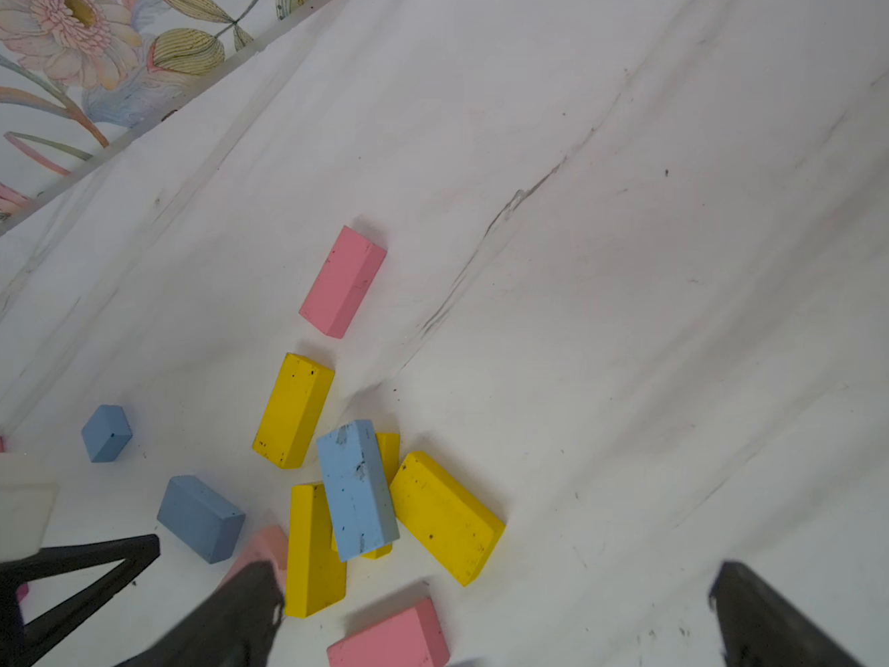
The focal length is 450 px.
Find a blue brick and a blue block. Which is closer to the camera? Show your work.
Blue brick: pixel (106, 433), depth ~ 34.1 cm
Blue block: pixel (195, 511), depth ~ 29.1 cm
Depths: 29.1 < 34.1
Closer: blue block
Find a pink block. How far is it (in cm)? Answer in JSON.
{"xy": [396, 653], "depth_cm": 22.2}
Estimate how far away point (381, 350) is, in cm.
27.4
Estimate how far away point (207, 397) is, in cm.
32.6
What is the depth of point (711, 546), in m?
0.192
